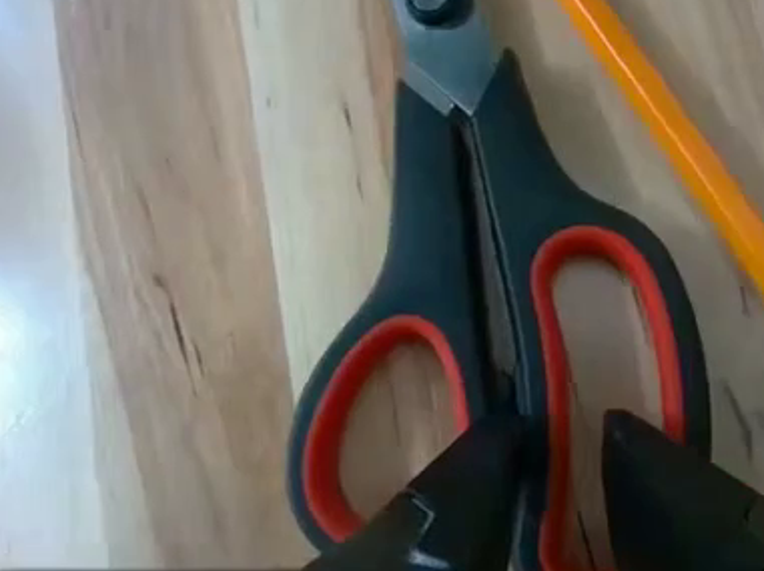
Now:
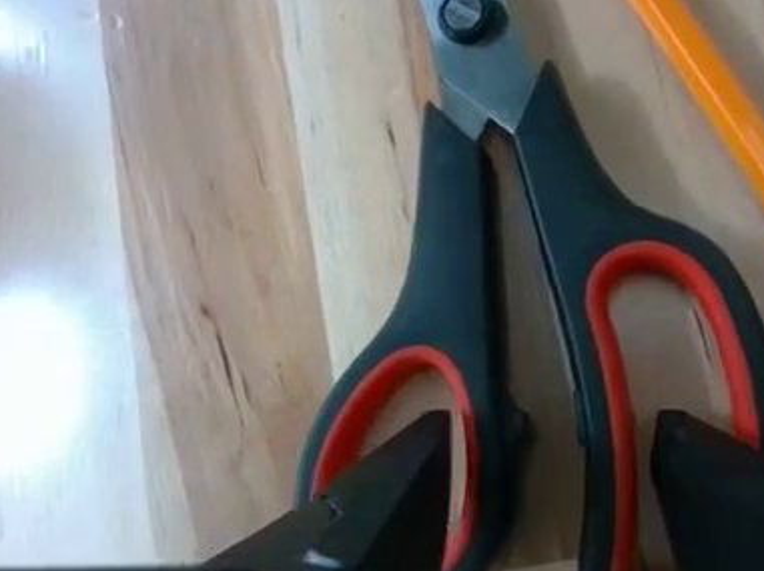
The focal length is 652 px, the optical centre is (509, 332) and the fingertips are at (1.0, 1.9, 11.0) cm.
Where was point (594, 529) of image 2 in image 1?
[526, 497]
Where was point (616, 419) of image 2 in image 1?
[553, 393]
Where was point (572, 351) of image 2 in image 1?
[515, 328]
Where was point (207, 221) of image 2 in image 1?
[162, 194]
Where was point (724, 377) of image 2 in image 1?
[655, 357]
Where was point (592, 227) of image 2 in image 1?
[541, 210]
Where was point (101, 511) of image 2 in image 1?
[49, 482]
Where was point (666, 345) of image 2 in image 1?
[603, 324]
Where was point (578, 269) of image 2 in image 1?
[525, 250]
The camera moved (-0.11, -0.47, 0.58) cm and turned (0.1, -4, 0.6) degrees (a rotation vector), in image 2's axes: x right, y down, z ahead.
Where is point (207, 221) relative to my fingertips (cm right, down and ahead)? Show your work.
In image 1: (162, 194)
Lens distortion: small
With the camera's turn undone = (162, 194) rotated by (-0.1, 4, -0.6) degrees = (217, 203)
Shift in y = 203 - 221 = -18 px
Pixels from centre = 203 - 332 = -129 px
Depth = (focal length × move down - pixels from centre × move ahead) / shift = (652 × (-0.47) - (-129) × 0.58) / (-18) = (-306.44 - (-74.82)) / (-18) = -231.62 / (-18) = 12.9 cm
Right of the camera = (x - centre x) × depth / focal length = (207 - 509) × 12.9 / 652 = -6.0 cm
Down from the camera = (y - centre y) × depth / focal length = (221 - 332) × 12.9 / 652 = -2.2 cm
From the fingertips = (right, down, depth) - fingertips = (-6.0, -2.2, 12.9) - (1.0, 1.9, 11.0) = (-7.0, -4.1, 1.9) cm
Is that point where the fingertips would close? no
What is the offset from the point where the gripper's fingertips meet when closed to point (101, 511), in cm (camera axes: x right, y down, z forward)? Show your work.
In image 1: (49, 482)
Lens distortion: small
With the camera's turn undone = (49, 482) rotated by (-0.1, 4, -0.6) degrees = (115, 481)
Shift in y = 481 - 511 = -30 px
Pixels from centre = 481 - 332 = 149 px
Depth = (focal length × move down - pixels from centre × move ahead) / shift = (652 × (-0.47) - 149 × 0.58) / (-30) = (-306.44 - 86.42) / (-30) = -392.86 / (-30) = 13.1 cm
Right of the camera = (x - centre x) × depth / focal length = (101 - 509) × 13.1 / 652 = -8.2 cm
Down from the camera = (y - centre y) × depth / focal length = (511 - 332) × 13.1 / 652 = 3.6 cm
From the fingertips = (right, down, depth) - fingertips = (-8.2, 3.6, 13.1) - (1.0, 1.9, 11.0) = (-9.2, 1.7, 2.1) cm
Is that point where the fingertips would close? no
